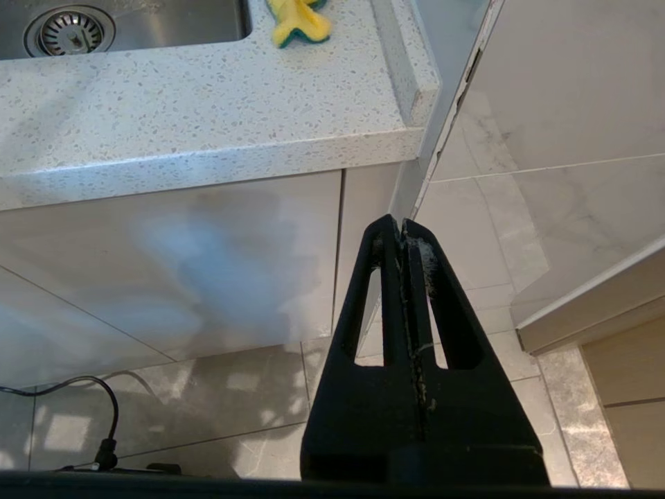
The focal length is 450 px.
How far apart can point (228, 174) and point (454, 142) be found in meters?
0.150

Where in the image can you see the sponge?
[296, 20]

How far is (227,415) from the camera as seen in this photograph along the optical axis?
3.131 ft

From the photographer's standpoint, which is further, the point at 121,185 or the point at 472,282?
the point at 472,282

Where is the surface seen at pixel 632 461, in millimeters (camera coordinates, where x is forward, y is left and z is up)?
(827, -574, -406)

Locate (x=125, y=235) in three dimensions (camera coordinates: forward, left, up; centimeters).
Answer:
(41.1, 18.3, 1.3)

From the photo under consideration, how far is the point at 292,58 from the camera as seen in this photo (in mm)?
313

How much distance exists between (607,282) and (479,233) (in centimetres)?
31.1

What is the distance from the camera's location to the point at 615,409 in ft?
2.726

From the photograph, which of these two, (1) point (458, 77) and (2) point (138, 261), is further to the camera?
(2) point (138, 261)

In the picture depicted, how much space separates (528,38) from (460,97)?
0.138 feet

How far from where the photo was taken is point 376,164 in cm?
35.0

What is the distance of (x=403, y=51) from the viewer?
0.274 metres

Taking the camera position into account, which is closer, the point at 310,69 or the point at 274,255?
the point at 310,69

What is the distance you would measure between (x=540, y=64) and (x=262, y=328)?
671 millimetres

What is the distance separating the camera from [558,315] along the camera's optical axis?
749 mm

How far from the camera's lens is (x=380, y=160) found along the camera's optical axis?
1.029 ft

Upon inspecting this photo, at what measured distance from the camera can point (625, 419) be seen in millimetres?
816
